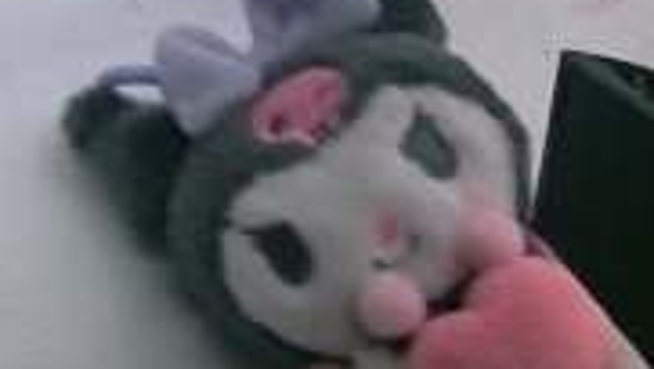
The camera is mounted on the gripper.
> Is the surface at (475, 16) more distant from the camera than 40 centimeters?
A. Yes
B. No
B.
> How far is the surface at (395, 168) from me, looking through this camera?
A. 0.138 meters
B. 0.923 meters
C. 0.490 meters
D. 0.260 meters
A.
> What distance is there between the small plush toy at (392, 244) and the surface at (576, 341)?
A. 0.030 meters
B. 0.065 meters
A.
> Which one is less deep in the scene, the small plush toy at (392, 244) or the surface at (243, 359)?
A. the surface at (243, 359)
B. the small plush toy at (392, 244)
B.
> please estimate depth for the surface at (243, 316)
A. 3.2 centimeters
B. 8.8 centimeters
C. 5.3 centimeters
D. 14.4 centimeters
D.
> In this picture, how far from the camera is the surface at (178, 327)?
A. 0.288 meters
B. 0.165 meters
B.
